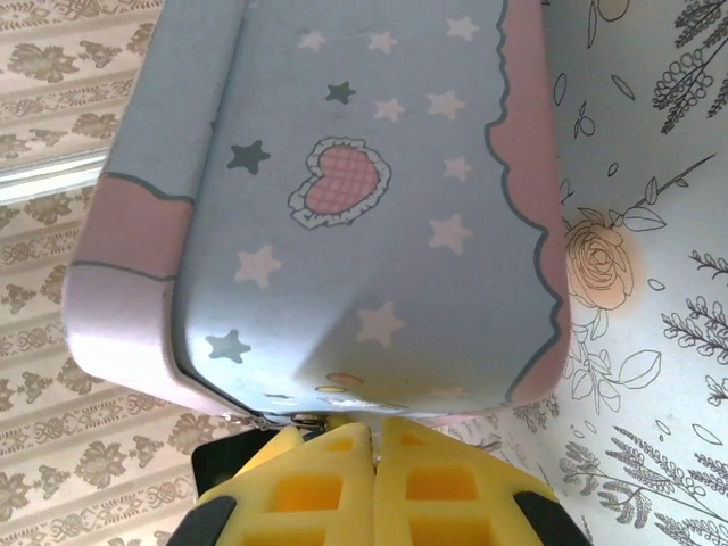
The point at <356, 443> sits 79 mm from the camera.
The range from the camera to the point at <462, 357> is 71 mm.
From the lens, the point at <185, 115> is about 78 mm away.
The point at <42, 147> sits 631 mm from the camera.
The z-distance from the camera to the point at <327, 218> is 75 mm.
